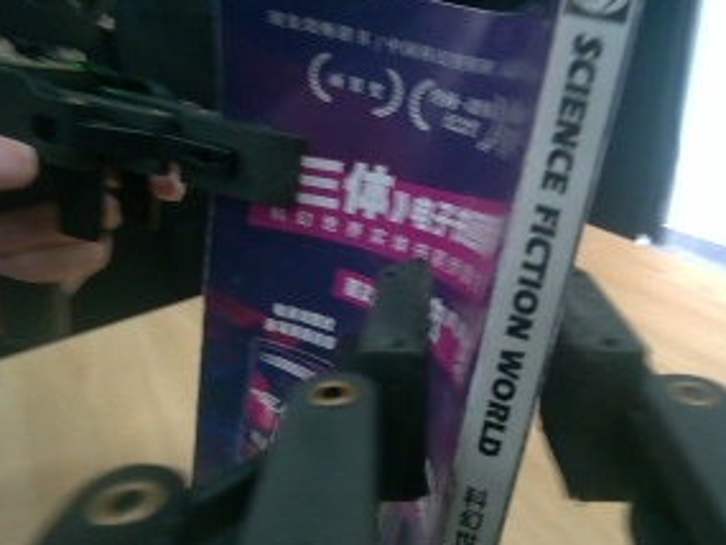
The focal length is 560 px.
Looking at this photo, is pixel (393, 388) or pixel (301, 187) farther from where the picture was taken?

Pixel (301, 187).

Next: pixel (184, 194) or pixel (3, 424), which is closer to the camera?

Pixel (3, 424).

Please determine how far apart pixel (3, 424) and pixel (342, 52) are.

~35.7 centimeters.

